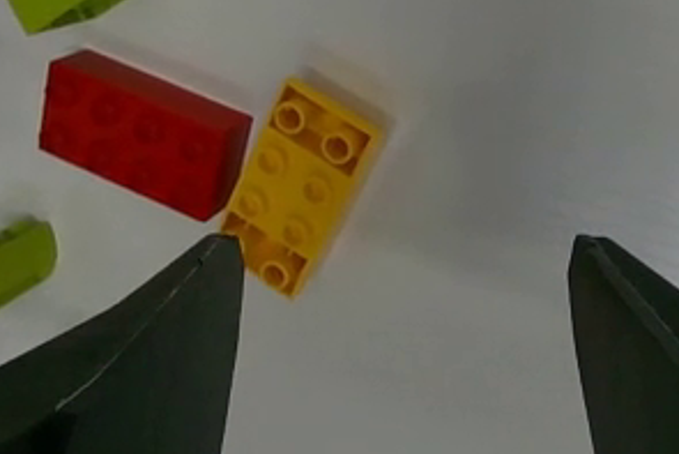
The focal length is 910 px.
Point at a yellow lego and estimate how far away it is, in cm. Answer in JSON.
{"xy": [316, 150], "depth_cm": 25.9}
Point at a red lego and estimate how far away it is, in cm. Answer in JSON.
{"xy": [166, 144], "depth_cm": 27.4}
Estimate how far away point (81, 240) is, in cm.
32.1
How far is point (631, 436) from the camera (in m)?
0.109
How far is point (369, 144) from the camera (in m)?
0.254
